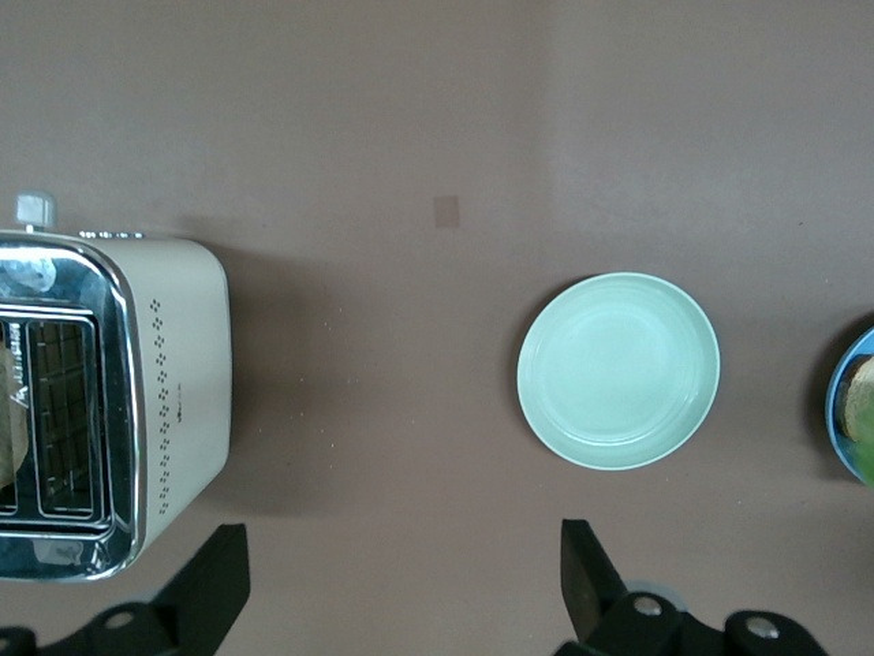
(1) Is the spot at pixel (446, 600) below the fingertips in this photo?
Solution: yes
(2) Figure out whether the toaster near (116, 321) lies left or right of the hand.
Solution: left
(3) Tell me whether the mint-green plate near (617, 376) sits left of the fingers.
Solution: no
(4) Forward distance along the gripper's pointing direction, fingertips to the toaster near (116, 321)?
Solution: around 18.5 centimeters
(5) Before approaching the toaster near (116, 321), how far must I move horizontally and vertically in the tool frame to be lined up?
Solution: left 20.3 centimeters, up 5.4 centimeters
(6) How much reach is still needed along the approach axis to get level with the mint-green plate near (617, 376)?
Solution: around 37.0 centimeters
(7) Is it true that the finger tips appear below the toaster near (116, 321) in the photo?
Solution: yes
